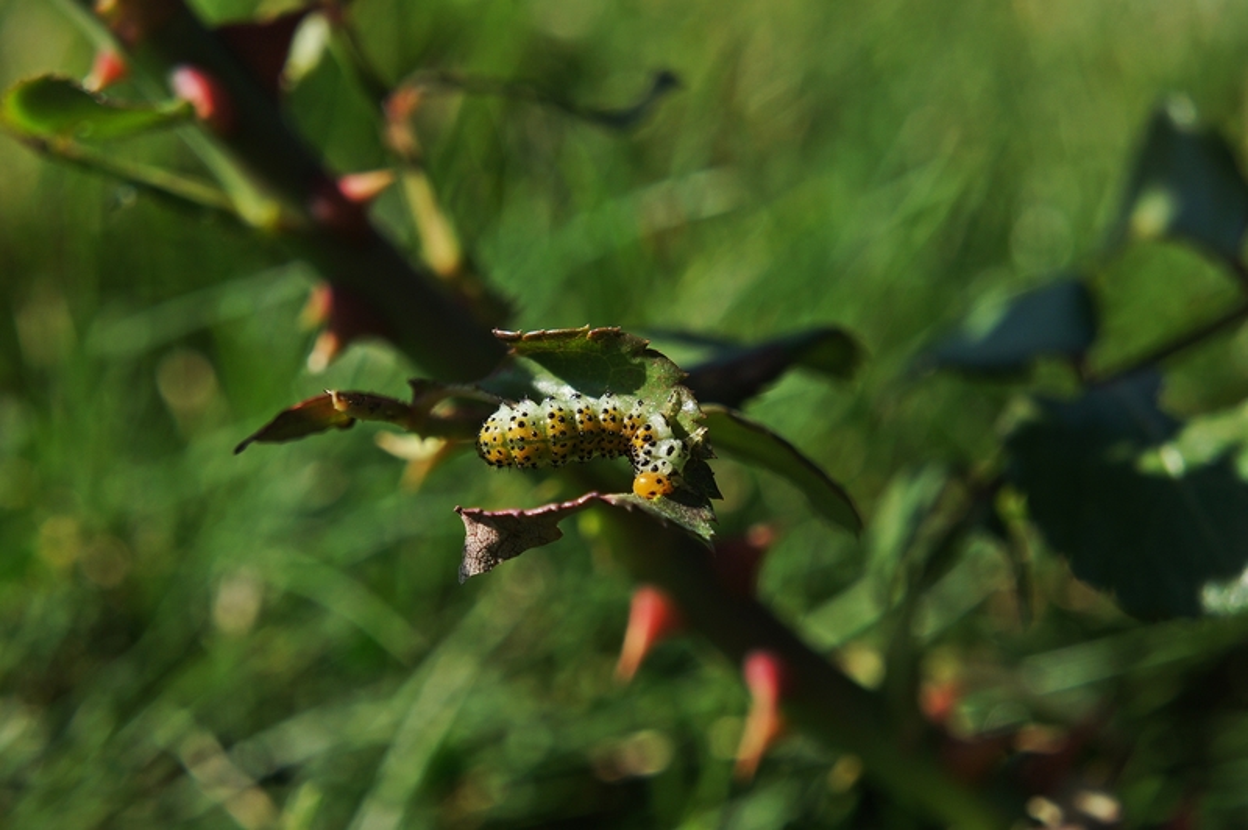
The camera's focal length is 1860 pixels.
What's the real length of the red thorn located at (x=762, y=709), longest dimension?
Answer: Approx. 11 millimetres
